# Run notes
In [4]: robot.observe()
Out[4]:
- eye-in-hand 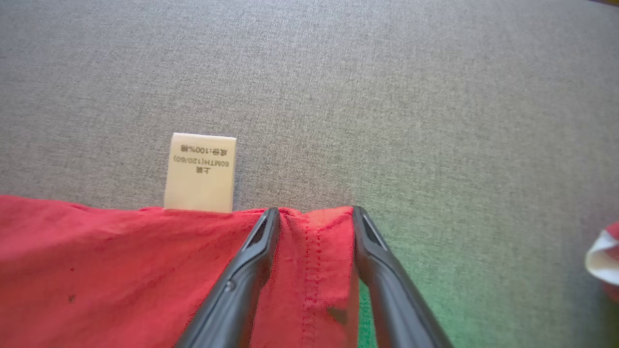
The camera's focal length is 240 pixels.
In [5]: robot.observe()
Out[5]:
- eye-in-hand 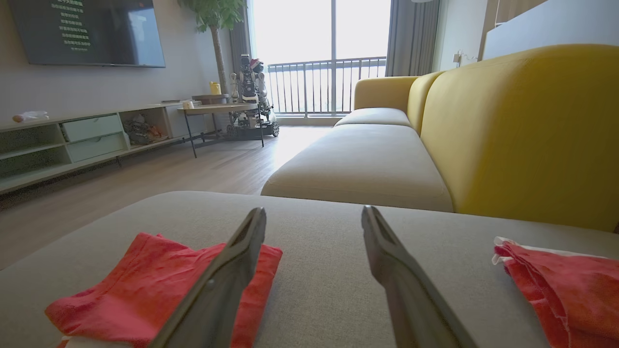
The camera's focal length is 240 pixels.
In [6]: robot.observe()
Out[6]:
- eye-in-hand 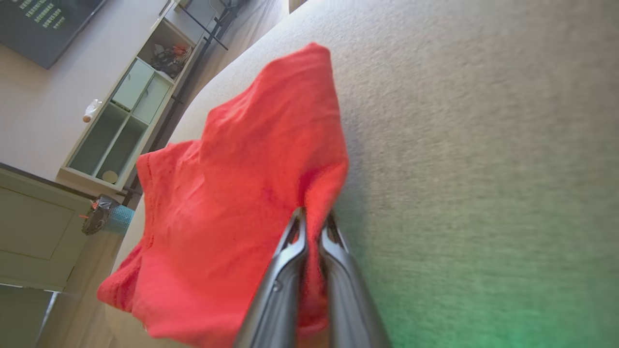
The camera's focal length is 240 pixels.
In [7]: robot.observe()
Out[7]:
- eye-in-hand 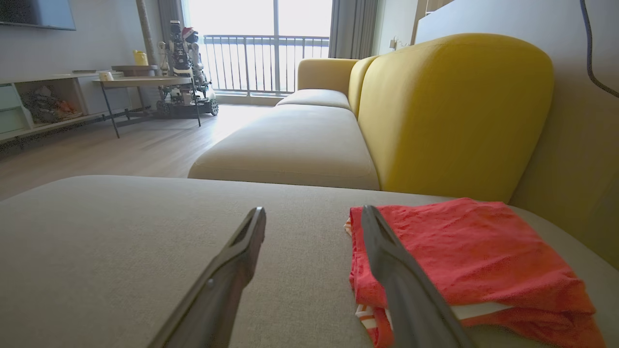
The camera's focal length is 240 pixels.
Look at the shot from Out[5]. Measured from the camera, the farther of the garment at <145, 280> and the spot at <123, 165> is the spot at <123, 165>.
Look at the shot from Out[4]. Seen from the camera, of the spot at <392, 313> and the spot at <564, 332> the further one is the spot at <564, 332>.
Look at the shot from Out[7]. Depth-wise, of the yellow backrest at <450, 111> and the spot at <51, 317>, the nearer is the spot at <51, 317>.
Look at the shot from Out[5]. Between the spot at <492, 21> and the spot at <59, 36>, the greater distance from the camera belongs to the spot at <59, 36>.
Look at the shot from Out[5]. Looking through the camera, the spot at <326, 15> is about 341.4 cm away.
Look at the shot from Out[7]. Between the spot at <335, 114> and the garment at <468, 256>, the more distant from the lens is the spot at <335, 114>.
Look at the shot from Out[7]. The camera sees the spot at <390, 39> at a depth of 215.0 cm.
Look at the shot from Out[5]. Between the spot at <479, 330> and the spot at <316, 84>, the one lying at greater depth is the spot at <316, 84>.
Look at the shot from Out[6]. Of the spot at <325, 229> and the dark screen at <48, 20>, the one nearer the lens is the spot at <325, 229>.
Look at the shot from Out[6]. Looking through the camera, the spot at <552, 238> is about 7.5 cm away.
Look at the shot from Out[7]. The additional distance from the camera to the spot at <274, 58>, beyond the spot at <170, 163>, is 196.6 cm.
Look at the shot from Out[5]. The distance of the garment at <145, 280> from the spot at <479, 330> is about 36.0 cm.
